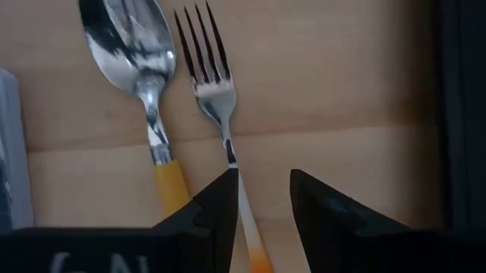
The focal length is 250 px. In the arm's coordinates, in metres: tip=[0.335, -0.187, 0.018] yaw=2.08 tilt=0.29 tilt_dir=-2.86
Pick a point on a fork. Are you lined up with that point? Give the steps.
Fork: at (216, 102)
Going straight down, the gripper lands at: (259, 169)
Gap right in the image ~ -0.023 m
Gap up in the image ~ 0.036 m
Image right, in the arm's axes = (cos(yaw), sin(yaw)) = (cos(2.08), sin(2.08)) = (-0.487, 0.873)
Image up, in the arm's axes = (-sin(yaw), cos(yaw)) = (-0.873, -0.487)
Move = gap right * image right + gap up * image up = -0.023 * (-0.487, 0.873) + 0.036 * (-0.873, -0.487) = (-0.020, -0.038) m
Goal = tip + move = (0.335, -0.187) + (-0.020, -0.038) = (0.315, -0.225) m
Distance to move = sqrt((-0.020)**2 + (-0.038)**2) = 0.043 m
Lined up (within 0.02 m)? 0.043 >= 0.02, so no
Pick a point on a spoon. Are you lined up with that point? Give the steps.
Spoon: at (137, 57)
Going straight down, the gripper lands at: (259, 169)
Gap right in the image ~ -0.062 m
Gap up in the image ~ 0.059 m
Image right, in the arm's axes = (cos(yaw), sin(yaw)) = (cos(2.08), sin(2.08)) = (-0.487, 0.873)
Image up, in the arm's axes = (-sin(yaw), cos(yaw)) = (-0.873, -0.487)
Move = gap right * image right + gap up * image up = -0.062 * (-0.487, 0.873) + 0.059 * (-0.873, -0.487) = (-0.021, -0.083) m
Goal = tip + move = (0.335, -0.187) + (-0.021, -0.083) = (0.314, -0.270) m
Distance to move = sqrt((-0.021)**2 + (-0.083)**2) = 0.086 m
Lined up (within 0.02 m)? 0.086 >= 0.02, so no
